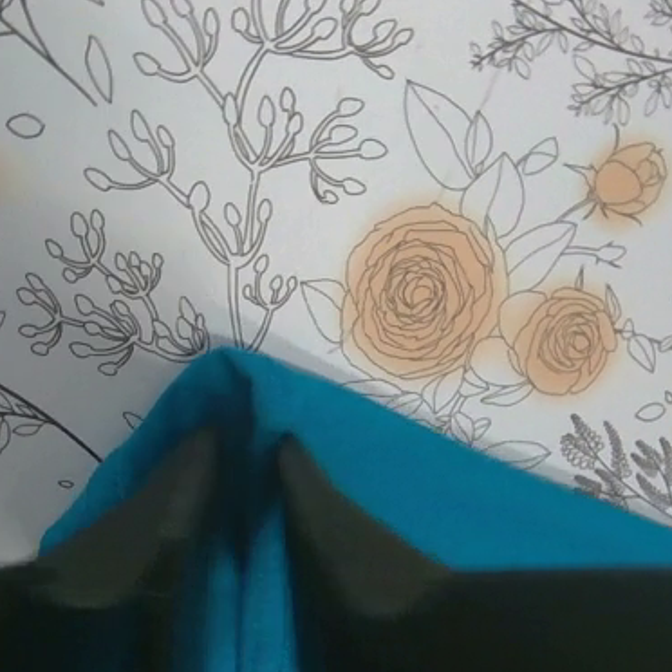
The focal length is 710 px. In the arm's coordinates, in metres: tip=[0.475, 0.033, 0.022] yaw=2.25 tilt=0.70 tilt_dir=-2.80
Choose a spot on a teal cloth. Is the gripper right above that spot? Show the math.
Teal cloth: pixel (501, 499)
Spot straight below the gripper: (242, 445)
Offset right in the picture ≈ 0.066 m
Offset up in the picture ≈ -0.021 m
Picture right, in the arm's axes = (cos(yaw), sin(yaw)) = (cos(2.25), sin(2.25)) = (-0.628, 0.778)
Picture up, in the arm's axes = (-sin(yaw), cos(yaw)) = (-0.778, -0.628)
Move = offset right × picture right + offset up × picture up = 0.066 × (-0.628, 0.778) + (-0.021) × (-0.778, -0.628) = (-0.025, 0.065) m
New position = tip + move = (0.475, 0.033) + (-0.025, 0.065) = (0.450, 0.098) m
Length of the move = √((-0.025)² + 0.065²) = 0.070 m
Lined up (within 0.02 m)? 0.070 ≥ 0.02, so no
